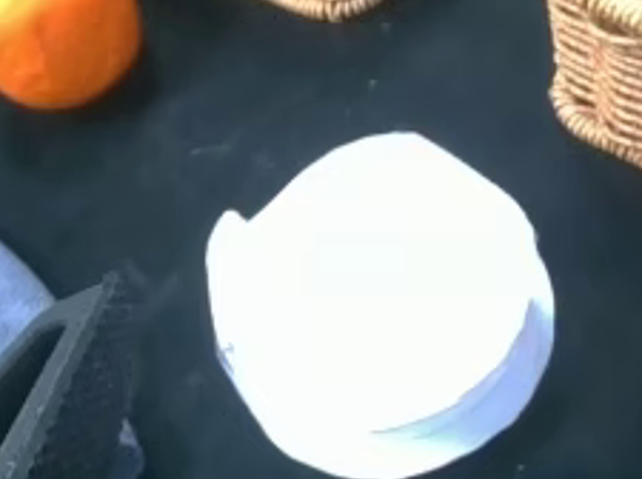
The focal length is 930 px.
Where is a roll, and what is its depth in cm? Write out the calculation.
Position in the image: (383, 306)
Edges: (242, 398), (530, 224)
Size in the image = sqrt((530 - 242)^2 + (398 - 224)^2) = 336 px
Physical size ≈ 10.0 cm
Distance from the camera = focal length * physical size / size in the image = 930 * 10.0 / 336 = 27.7 cm
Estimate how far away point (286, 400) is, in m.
0.271
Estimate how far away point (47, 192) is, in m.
0.374
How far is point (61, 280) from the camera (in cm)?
35.1
